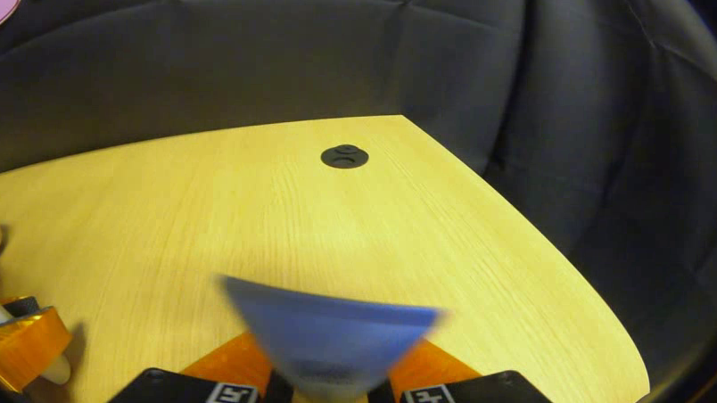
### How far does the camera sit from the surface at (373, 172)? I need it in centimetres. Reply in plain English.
It's about 29.0 cm away.

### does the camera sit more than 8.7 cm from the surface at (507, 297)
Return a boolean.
True

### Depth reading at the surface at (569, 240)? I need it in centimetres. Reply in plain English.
It's 46.9 cm away.

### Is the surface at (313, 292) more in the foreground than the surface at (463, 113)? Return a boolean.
True

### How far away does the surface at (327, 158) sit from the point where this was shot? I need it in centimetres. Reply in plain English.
Roughly 30.9 cm from the viewpoint.

